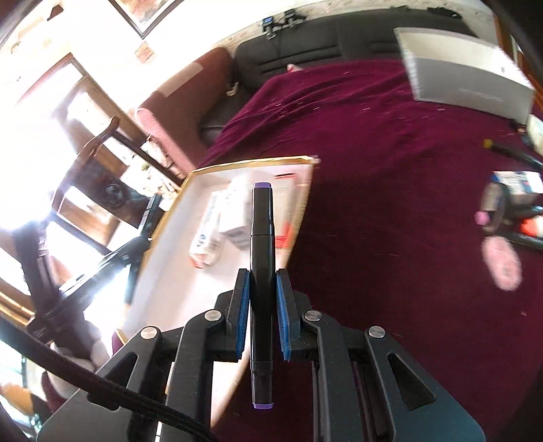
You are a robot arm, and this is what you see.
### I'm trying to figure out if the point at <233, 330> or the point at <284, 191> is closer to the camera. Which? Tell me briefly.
Looks like the point at <233, 330>.

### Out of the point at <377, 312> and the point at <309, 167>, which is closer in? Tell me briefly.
Closer: the point at <377, 312>

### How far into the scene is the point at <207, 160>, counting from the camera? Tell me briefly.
Roughly 416 mm.

